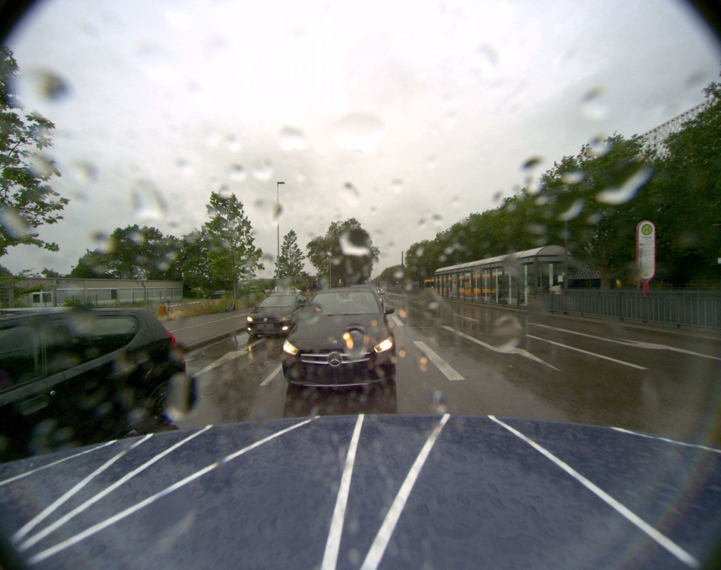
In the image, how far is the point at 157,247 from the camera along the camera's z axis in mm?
56166

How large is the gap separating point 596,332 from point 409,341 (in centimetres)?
585

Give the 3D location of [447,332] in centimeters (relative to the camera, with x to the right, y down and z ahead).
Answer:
(291, 153, 864)

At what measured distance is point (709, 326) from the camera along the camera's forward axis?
240 inches

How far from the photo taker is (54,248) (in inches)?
316

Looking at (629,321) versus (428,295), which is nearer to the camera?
(629,321)

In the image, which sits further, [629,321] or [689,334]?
[629,321]

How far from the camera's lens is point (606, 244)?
31.8 metres

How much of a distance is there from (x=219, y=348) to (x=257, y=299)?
15286 millimetres

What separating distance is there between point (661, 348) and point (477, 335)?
13.1 ft

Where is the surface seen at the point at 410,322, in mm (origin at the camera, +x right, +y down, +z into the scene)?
(2153, 1540, 11248)

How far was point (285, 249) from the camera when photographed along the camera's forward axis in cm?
3121

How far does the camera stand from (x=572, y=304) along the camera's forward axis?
32.9 feet

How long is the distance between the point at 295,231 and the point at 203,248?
3878 cm

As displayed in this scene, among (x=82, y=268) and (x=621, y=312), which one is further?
(x=82, y=268)

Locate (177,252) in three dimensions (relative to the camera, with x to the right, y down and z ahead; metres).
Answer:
(-42.28, -8.13, 58.12)

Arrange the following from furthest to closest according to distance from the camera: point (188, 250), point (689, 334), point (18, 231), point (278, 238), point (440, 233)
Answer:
point (440, 233) → point (188, 250) → point (278, 238) → point (18, 231) → point (689, 334)

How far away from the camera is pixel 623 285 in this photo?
5556 centimetres

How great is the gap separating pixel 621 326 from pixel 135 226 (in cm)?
7879

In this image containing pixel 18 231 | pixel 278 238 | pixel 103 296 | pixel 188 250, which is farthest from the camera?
pixel 188 250

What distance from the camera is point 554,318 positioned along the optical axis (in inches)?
404

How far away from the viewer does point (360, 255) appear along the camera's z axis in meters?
57.1

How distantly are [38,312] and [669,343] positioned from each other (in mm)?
30358
